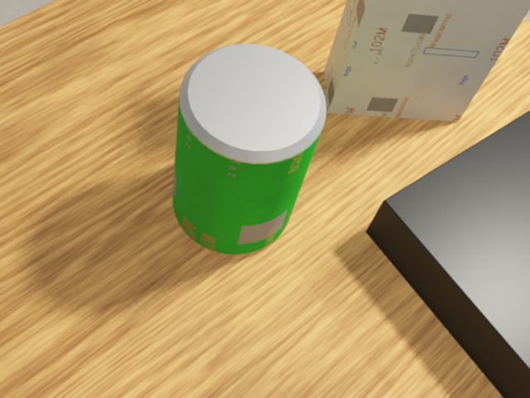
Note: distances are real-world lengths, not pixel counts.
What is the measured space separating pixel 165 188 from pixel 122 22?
0.139m

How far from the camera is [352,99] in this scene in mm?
484

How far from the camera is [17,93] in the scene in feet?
1.535

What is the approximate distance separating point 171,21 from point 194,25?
0.016m

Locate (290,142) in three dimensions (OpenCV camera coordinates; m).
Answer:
(0.012, -0.027, 0.344)

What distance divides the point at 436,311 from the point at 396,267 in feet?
0.118

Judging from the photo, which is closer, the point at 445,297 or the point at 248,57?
the point at 248,57

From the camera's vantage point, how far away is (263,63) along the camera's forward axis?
1.202ft

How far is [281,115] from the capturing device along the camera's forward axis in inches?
13.84

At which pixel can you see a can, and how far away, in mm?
[243, 145], 340 mm

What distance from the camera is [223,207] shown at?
0.381m

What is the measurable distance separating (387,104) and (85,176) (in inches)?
8.10

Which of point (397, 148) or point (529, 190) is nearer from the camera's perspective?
point (529, 190)

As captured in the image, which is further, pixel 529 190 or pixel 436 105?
pixel 436 105

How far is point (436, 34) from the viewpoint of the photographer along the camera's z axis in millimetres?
430

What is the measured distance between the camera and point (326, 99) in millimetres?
500

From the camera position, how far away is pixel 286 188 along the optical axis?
0.375 meters

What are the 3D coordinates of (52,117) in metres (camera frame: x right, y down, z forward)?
(-0.137, -0.052, 0.463)
